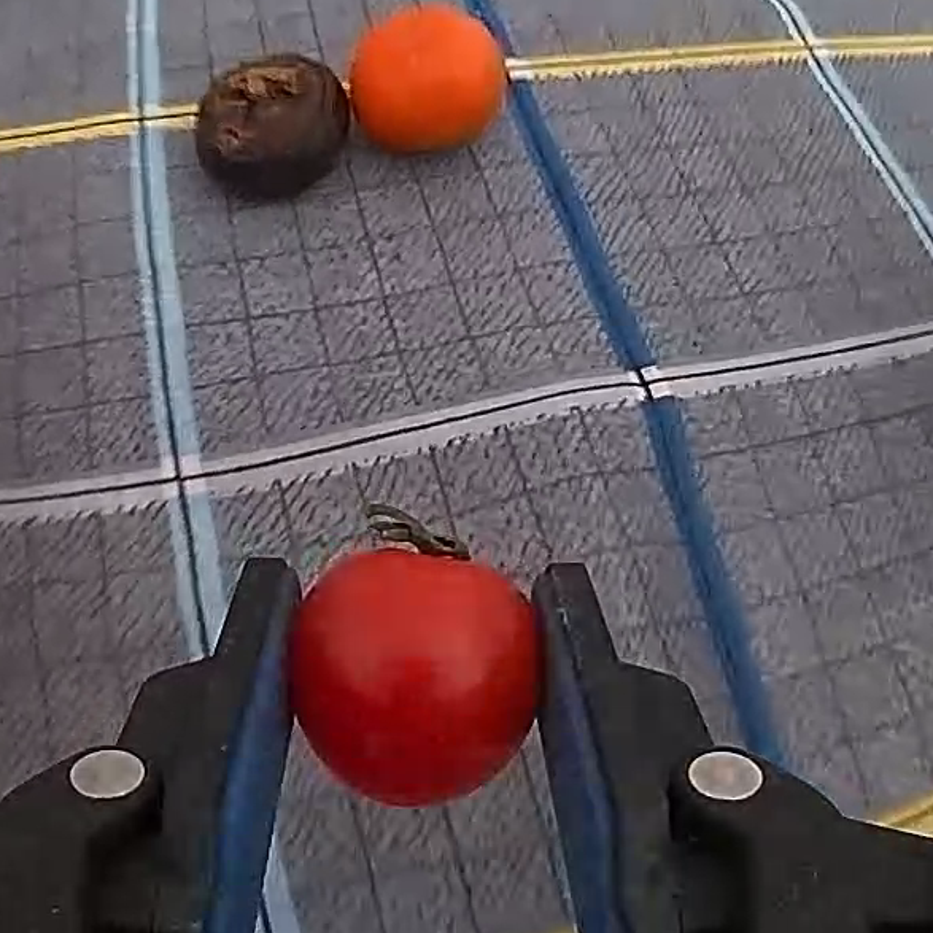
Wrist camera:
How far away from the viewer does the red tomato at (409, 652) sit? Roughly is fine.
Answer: 10 cm.
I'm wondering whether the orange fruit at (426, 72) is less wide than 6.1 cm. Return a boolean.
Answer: True
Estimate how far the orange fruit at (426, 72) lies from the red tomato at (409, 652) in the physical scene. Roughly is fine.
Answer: 17 cm.
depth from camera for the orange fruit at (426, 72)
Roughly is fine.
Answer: 23 cm.
